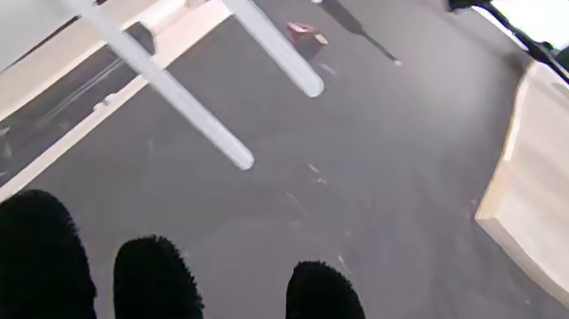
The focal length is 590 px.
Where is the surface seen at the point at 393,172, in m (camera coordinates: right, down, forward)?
(0.145, 0.019, 0.799)

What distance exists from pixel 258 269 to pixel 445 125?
0.428 metres

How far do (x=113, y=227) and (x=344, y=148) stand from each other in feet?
1.090

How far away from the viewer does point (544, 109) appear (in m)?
1.084

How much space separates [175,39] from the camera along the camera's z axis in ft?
2.342

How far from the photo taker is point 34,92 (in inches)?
22.72

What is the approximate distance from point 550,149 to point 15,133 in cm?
85.3

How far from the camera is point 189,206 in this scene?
0.615m

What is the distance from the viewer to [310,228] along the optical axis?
68.1 cm

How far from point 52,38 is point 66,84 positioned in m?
0.054

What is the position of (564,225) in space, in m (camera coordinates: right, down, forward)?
(0.439, 0.106, 0.939)

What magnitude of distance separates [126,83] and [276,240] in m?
0.238

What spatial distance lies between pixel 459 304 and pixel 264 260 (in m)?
0.281

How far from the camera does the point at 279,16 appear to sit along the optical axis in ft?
2.732

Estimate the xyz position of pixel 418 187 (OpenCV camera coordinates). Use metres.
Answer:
(0.181, 0.040, 0.808)

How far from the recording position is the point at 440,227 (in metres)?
0.795

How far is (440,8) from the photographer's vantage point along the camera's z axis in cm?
106.7

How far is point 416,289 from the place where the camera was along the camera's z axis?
721 millimetres
